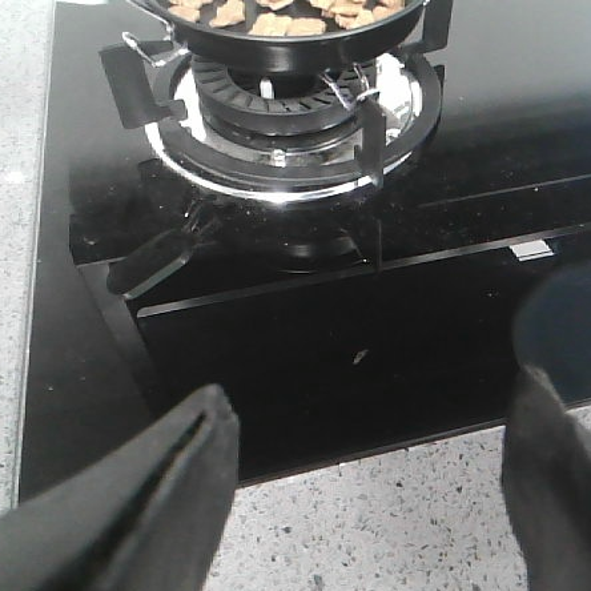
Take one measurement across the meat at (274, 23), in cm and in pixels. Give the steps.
Actual span: about 1.9 cm
Edge pixels: (253, 23), (289, 23)
Span in the image = 289 - 253 = 36 px
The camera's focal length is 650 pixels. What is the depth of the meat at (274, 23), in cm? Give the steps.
Depth = focal length * actual span / span in the image = 650 * 1.9 / 36 = 34.3 cm
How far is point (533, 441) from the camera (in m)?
0.11
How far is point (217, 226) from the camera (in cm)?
35.1
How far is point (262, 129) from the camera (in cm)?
36.4
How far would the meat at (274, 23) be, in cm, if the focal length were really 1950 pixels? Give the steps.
Depth = focal length * actual span / span in the image = 1950 * 1.9 / 36 = 102.9 cm
